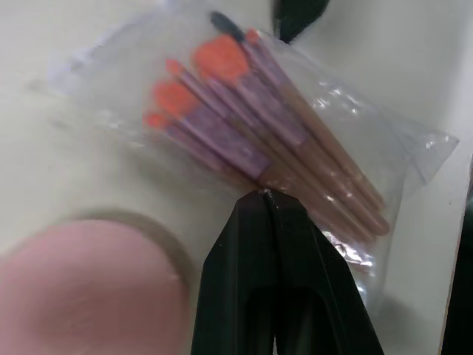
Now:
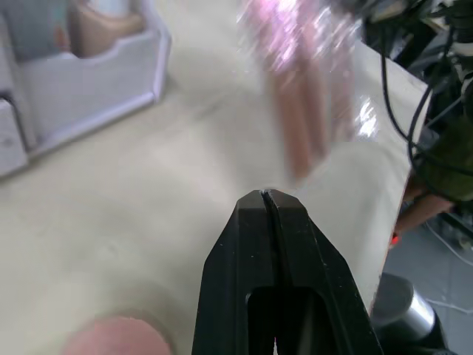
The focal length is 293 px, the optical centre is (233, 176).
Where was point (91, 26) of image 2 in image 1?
out of view
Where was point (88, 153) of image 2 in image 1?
out of view
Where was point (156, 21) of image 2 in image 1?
out of view
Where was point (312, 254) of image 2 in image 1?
on the gripper
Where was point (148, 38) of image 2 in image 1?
out of view
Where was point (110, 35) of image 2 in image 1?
out of view
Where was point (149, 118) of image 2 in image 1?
out of view
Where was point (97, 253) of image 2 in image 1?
[23, 134]
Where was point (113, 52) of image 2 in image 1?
out of view
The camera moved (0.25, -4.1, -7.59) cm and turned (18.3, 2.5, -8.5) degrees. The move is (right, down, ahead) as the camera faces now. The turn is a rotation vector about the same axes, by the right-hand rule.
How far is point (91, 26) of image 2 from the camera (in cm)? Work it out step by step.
In image 1: out of view, so can't triangulate
Estimated depth ≈ 20.3 cm
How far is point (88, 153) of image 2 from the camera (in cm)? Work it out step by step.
In image 1: out of view, so can't triangulate
Estimated depth ≈ 22.4 cm
